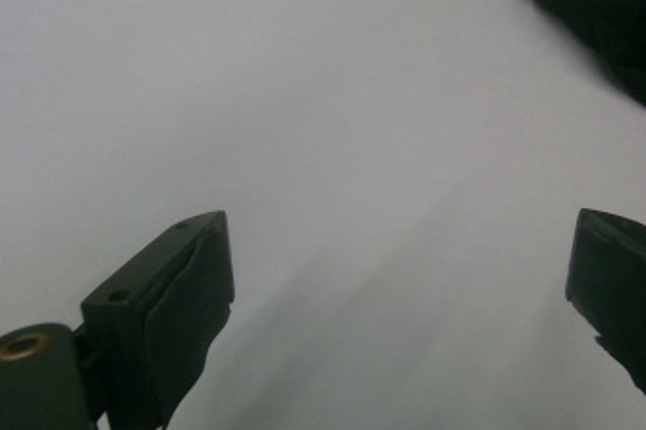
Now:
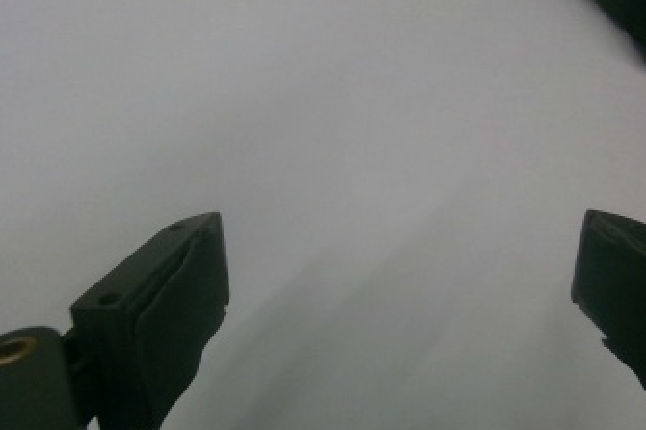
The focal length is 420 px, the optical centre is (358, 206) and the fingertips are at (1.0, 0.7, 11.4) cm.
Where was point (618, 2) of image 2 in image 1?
[581, 22]
